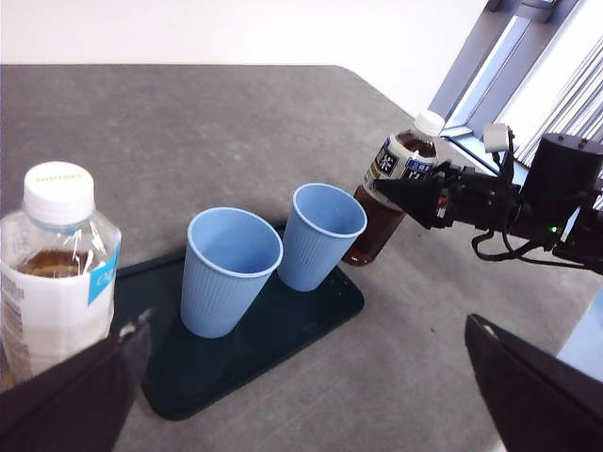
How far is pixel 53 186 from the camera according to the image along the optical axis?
20.5 cm

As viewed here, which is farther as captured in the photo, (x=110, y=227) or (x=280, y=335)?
(x=280, y=335)

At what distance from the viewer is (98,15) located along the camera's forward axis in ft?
2.20

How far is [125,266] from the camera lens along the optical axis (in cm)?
44.6

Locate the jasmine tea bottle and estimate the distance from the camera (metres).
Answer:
(57,264), 0.220 metres

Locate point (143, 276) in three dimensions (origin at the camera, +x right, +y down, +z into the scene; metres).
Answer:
(-0.169, 0.051, 0.440)

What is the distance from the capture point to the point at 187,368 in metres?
0.38

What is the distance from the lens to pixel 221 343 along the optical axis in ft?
1.36

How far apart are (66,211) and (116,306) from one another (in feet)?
0.73

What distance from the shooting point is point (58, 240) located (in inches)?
8.58

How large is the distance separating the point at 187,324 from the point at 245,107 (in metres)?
0.49

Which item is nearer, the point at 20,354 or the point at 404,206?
the point at 20,354

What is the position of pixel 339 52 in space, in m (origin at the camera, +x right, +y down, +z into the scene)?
(0.080, -0.450, 1.108)

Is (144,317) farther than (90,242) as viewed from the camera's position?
Yes

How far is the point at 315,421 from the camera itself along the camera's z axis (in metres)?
0.39

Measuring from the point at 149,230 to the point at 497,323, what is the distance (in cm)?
47.0

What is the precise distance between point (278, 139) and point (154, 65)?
0.27 meters

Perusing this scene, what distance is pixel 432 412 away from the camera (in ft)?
1.46

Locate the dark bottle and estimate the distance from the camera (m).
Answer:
[382, 212], 0.511 m
